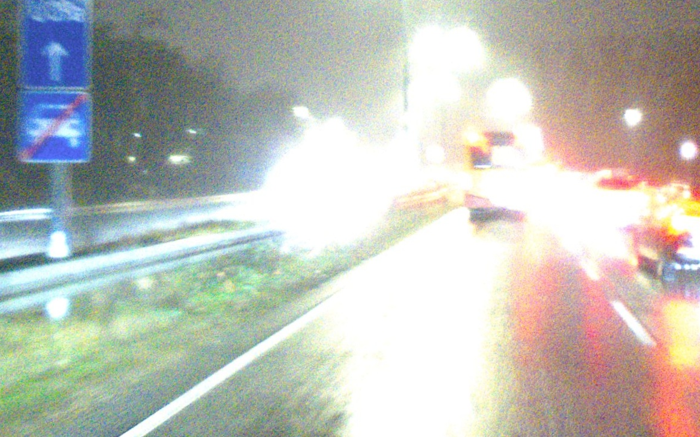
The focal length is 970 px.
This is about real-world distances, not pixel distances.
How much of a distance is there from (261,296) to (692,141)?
43.1 m

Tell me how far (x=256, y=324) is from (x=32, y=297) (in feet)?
8.73

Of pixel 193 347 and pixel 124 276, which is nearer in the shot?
pixel 193 347

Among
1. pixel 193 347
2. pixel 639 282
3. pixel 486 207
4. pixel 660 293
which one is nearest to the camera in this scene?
pixel 193 347

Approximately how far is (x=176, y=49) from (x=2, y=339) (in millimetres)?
2813

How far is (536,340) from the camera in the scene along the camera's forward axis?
30.3 feet

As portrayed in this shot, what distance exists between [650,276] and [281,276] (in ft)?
19.0

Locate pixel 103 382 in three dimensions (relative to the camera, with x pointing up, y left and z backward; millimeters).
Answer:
(-1100, 1734, -6823)

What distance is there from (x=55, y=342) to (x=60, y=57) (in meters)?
2.42

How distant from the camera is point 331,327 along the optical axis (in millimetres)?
9759

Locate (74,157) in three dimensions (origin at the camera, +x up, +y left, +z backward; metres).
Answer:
(0.51, 2.43, -8.40)

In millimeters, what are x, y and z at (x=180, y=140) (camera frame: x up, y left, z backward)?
(661, 1520, -8605)

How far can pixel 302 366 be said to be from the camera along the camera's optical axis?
25.7 ft

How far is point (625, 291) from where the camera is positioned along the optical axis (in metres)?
13.2

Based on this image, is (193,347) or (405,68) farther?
(405,68)

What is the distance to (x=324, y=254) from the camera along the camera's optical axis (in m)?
17.4

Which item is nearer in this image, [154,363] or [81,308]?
[154,363]

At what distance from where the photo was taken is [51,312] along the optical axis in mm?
8835

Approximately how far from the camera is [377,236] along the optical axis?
76.2 feet

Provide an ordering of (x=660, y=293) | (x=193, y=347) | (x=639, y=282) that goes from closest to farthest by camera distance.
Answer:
(x=193, y=347) → (x=660, y=293) → (x=639, y=282)

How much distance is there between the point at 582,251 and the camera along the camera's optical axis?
1925cm

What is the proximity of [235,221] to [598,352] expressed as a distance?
6158mm

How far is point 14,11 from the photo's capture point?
8.35 m
